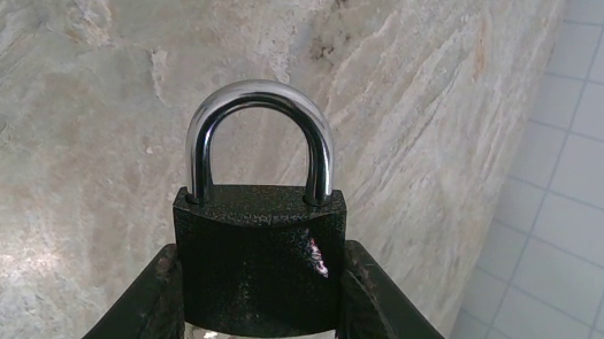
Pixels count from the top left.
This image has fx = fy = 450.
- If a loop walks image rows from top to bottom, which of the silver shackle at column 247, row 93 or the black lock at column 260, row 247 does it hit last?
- The black lock
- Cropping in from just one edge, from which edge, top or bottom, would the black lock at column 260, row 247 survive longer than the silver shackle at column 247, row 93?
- Top
